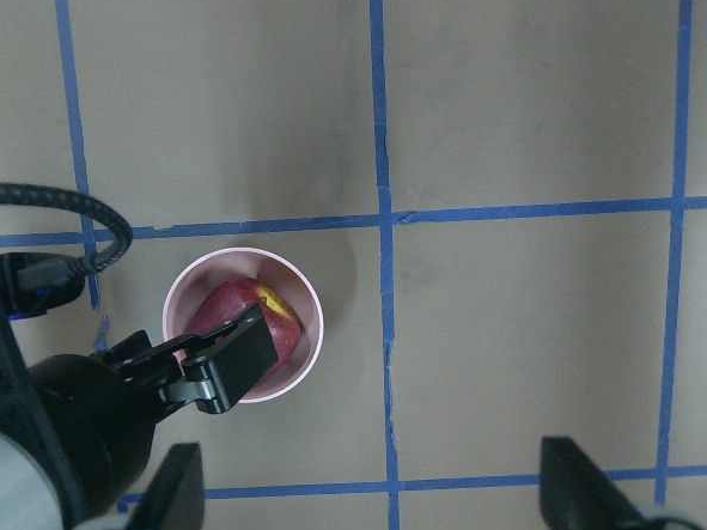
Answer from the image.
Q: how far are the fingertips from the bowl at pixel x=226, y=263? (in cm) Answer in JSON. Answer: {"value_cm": 28.7}
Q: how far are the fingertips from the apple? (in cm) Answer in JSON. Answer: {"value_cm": 27.2}
